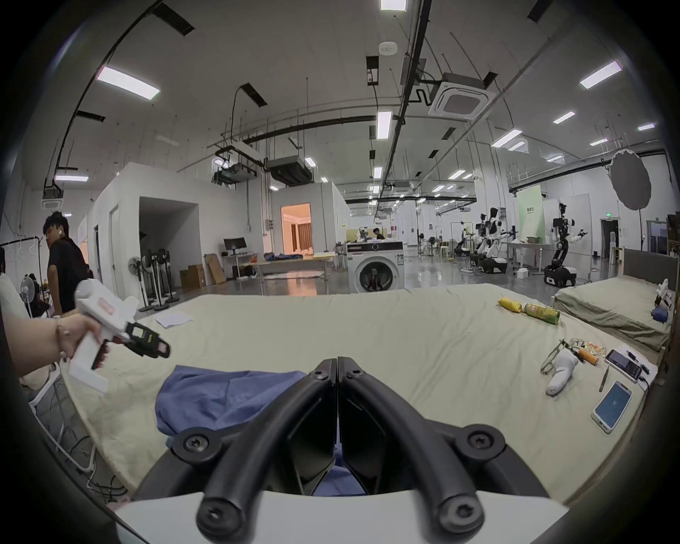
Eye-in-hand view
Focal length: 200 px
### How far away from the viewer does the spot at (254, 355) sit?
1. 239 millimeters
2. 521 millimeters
2

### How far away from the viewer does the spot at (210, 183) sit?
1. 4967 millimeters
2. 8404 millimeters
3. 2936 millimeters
1

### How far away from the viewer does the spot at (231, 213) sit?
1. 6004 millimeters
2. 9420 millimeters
1

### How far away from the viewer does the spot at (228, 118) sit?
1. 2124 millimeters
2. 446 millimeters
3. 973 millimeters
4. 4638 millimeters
4

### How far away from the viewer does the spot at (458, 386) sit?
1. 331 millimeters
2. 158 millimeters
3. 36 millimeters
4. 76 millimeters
1

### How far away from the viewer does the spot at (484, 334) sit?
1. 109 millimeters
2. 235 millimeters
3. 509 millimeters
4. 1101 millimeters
3

